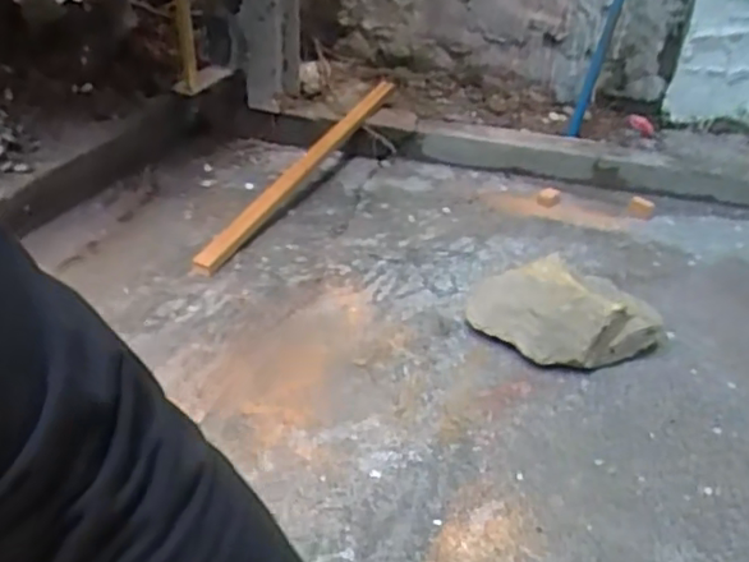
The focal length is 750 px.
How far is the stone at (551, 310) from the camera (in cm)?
93.7
